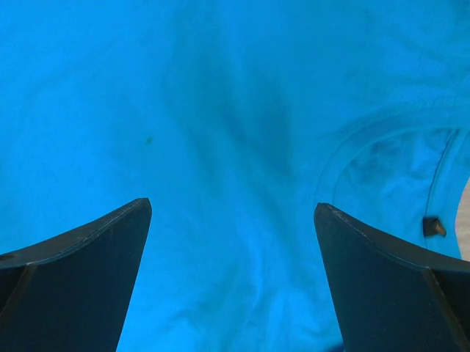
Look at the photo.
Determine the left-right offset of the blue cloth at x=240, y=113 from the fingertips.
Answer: right 0.6 centimetres
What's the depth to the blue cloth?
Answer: 23.5 centimetres
